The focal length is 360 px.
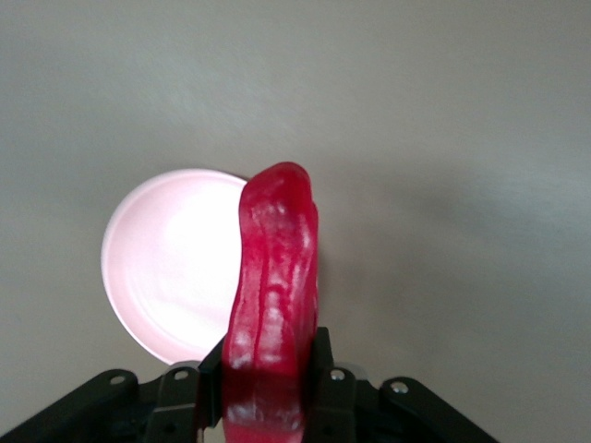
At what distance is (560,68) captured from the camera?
0.932 ft

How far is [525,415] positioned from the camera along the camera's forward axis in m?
0.353

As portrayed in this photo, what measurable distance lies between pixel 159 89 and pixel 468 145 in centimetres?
27.6

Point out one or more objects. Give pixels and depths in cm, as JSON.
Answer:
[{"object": "pink plate", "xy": [166, 268], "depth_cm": 34.8}, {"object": "chili pepper", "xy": [272, 286], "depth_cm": 11.9}]

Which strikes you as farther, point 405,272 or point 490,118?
point 405,272

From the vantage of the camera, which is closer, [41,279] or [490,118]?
[490,118]

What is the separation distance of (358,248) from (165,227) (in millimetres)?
183

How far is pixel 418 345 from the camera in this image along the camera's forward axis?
0.348 metres

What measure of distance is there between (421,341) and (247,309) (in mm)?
277

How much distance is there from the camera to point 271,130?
31.7 cm

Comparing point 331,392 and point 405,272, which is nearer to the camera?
point 331,392

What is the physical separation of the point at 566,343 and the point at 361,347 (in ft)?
0.625

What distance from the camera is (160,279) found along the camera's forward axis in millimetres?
351

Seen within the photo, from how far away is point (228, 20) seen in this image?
0.301 metres

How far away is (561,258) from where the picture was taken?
0.317m

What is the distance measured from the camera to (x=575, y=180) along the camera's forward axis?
0.301m

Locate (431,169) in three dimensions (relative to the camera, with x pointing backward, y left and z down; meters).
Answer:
(-0.311, -0.116, -0.049)

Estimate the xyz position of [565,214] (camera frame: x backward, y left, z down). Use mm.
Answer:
(-308, -232, -9)
